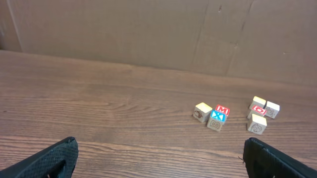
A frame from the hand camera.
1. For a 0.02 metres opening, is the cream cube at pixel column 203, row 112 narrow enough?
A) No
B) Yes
A
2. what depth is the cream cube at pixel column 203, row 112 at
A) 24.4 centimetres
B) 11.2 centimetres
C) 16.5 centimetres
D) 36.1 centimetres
D
